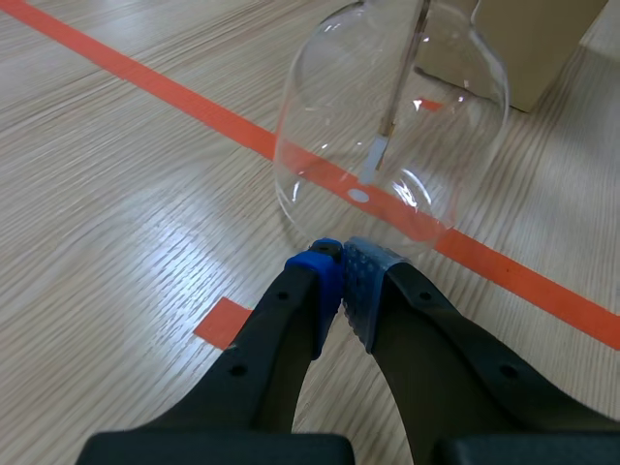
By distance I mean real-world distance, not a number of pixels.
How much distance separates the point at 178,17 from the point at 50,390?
0.292 meters

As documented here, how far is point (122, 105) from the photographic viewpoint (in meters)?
0.232

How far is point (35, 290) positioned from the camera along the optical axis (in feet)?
0.506

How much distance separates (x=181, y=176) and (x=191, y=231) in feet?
0.123

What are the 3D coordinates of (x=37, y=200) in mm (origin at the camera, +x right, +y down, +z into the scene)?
(-133, -19, 181)

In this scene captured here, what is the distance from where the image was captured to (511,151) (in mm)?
252

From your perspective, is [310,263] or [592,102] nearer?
[310,263]

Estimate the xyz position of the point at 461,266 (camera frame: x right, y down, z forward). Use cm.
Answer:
(7.4, 1.4, 18.8)

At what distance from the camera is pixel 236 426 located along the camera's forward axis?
0.222ft

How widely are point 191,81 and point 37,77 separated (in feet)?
0.309

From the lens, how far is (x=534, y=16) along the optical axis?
244 mm

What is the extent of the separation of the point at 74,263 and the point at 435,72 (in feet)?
0.923

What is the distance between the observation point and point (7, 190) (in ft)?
0.600

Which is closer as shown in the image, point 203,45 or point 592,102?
point 203,45

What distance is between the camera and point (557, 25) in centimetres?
24.0

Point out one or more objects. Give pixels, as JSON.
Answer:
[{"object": "glass flask", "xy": [392, 127]}]

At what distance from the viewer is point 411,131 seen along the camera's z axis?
0.828 ft

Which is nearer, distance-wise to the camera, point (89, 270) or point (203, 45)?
point (89, 270)
